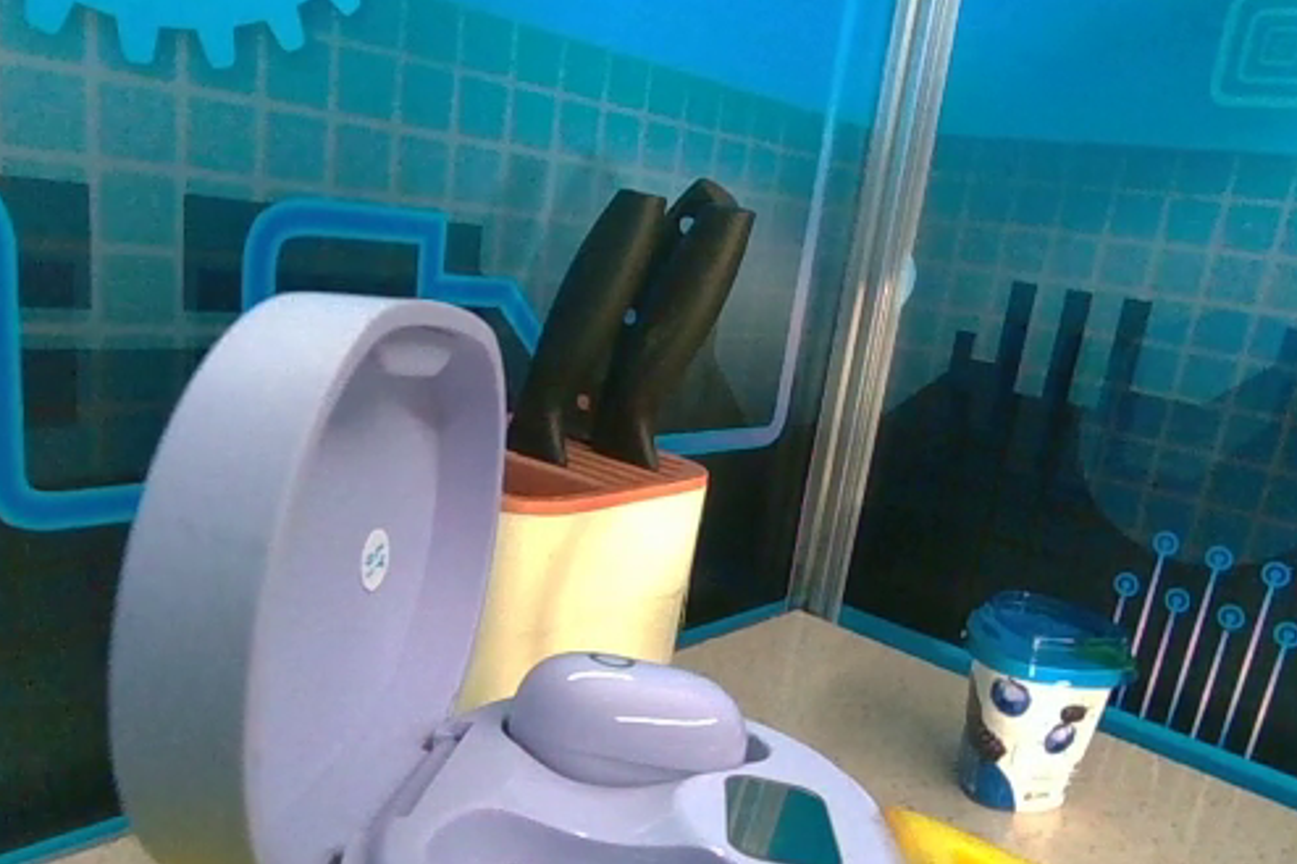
The length of the blue-lidded cup at 1051,657 is about 12.4 cm.
Of the lid at 311,550 and the blue-lidded cup at 1051,657, the one farther from the camera is the blue-lidded cup.
The picture puts the knife block at 597,539 at a depth of 39.4 cm.
The estimated distance from the knife block at 597,539 to the blue-lidded cup at 1051,657 is 31.5 cm.
To grasp the blue-lidded cup at 1051,657, the gripper must open about 7.5 cm.
